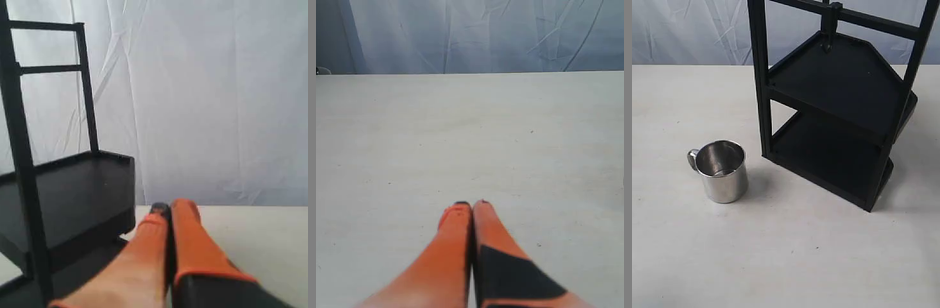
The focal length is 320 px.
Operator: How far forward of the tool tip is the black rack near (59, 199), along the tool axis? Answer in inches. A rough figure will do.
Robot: approximately 8 in
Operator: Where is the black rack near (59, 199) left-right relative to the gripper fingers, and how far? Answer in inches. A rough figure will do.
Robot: left 5 in
